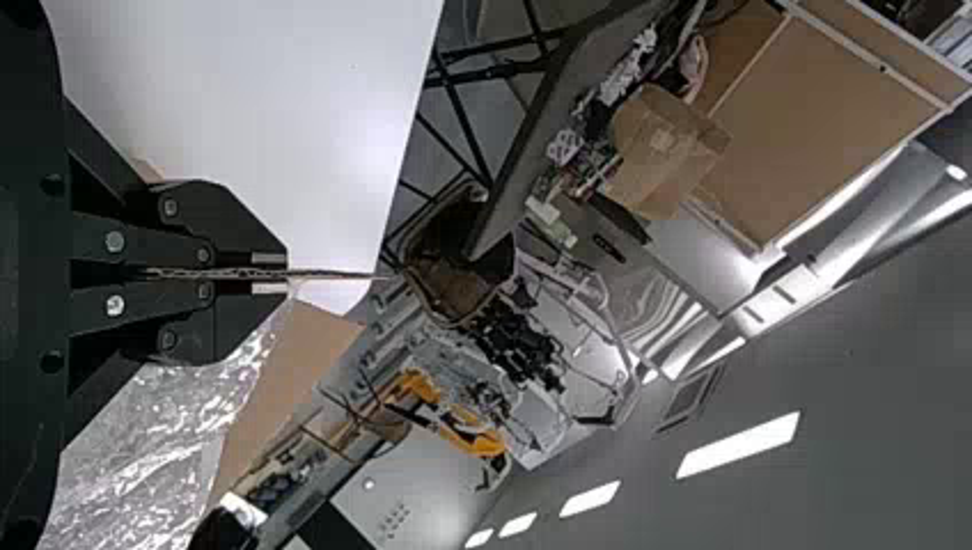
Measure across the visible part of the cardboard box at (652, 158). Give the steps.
True size ~ 36.0 cm
Endpoints: (623, 203), (688, 105)
Size in pixels = sqrt((688 - 623)**2 + (203 - 105)**2) = 118 px
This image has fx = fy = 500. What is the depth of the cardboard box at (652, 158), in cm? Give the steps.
Depth = focal length * true size / size in pixels = 500 * 36.0 / 118 = 152.5 cm
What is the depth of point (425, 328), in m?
4.887
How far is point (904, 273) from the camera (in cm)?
342.5
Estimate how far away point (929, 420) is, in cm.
237.7
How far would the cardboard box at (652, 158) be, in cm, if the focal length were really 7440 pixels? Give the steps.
Depth = focal length * true size / size in pixels = 7440 * 36.0 / 118 = 2269.8 cm
